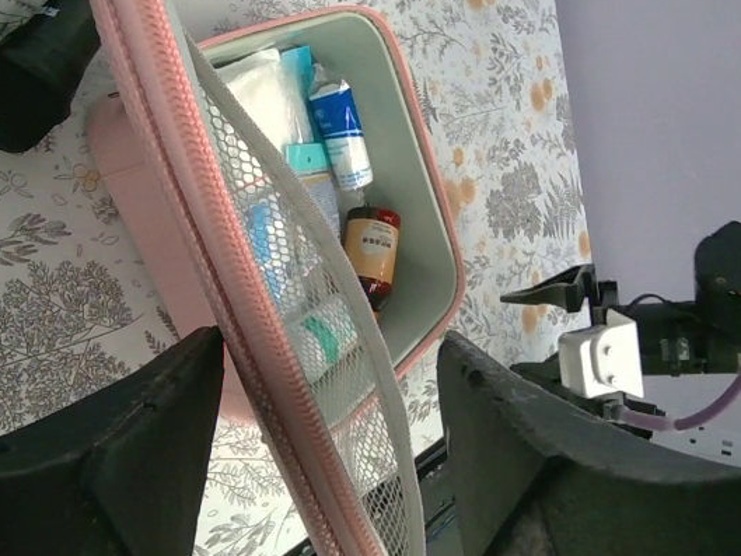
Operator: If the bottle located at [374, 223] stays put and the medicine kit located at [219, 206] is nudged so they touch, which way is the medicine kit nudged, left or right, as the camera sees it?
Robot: Right
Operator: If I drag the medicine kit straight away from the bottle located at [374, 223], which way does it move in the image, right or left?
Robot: Left
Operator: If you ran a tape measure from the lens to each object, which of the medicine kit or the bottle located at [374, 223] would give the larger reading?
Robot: The bottle
